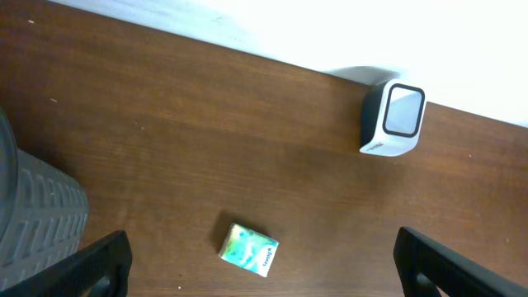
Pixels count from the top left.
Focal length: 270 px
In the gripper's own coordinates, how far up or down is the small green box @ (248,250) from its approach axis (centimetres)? 23.0 centimetres down
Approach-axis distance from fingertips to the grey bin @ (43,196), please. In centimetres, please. 10.9 centimetres
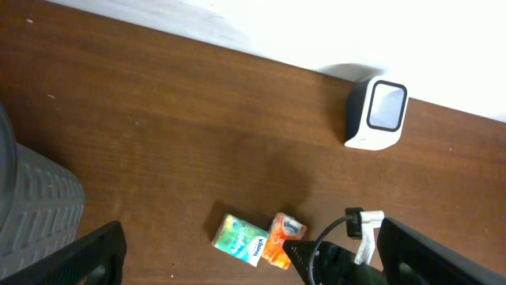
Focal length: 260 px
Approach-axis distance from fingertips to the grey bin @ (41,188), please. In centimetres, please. 11.0 centimetres
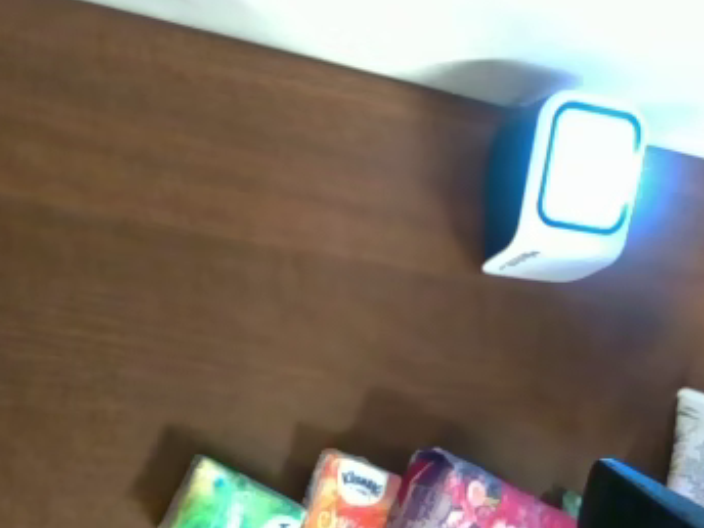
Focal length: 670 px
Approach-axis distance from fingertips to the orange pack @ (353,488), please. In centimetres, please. 24.6 centimetres
